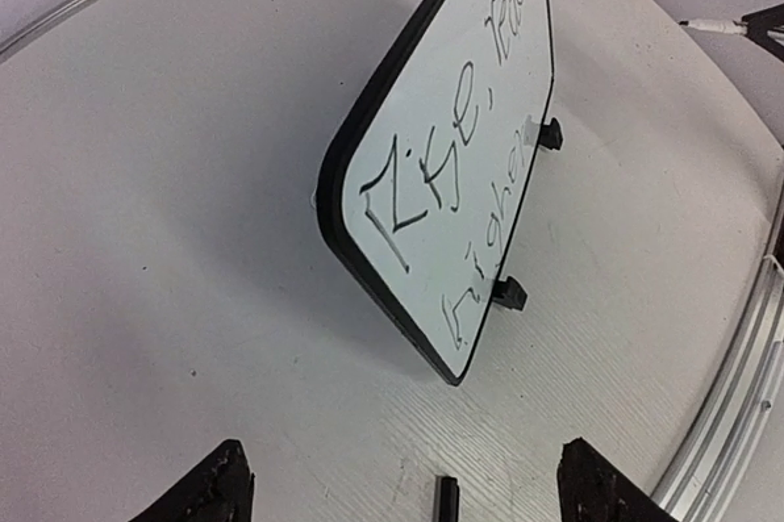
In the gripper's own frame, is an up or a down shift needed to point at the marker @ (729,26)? up
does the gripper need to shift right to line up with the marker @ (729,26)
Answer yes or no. yes
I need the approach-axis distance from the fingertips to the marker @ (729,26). around 22.0 cm
